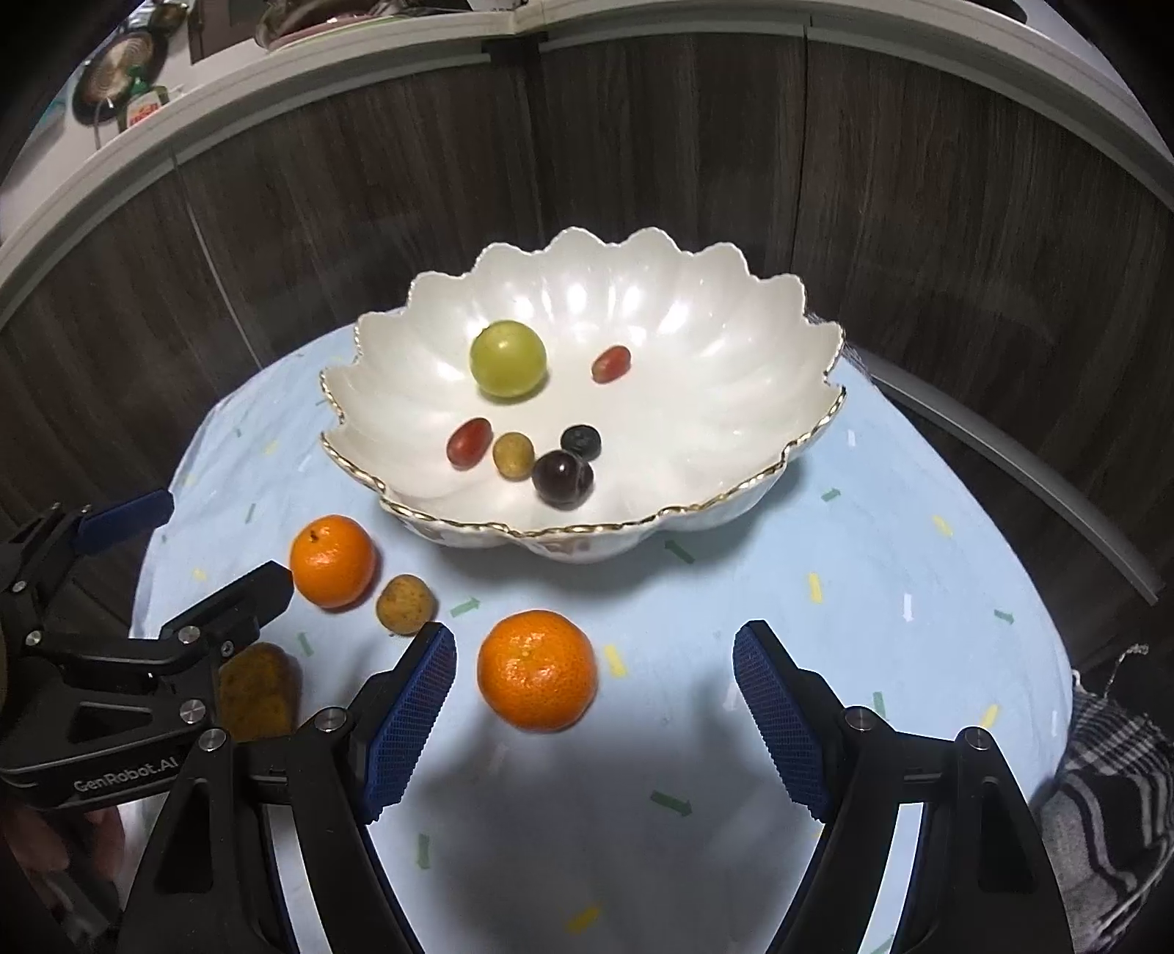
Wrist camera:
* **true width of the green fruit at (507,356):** 4.6 centimetres.
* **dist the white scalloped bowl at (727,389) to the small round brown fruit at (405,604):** 21.5 centimetres.
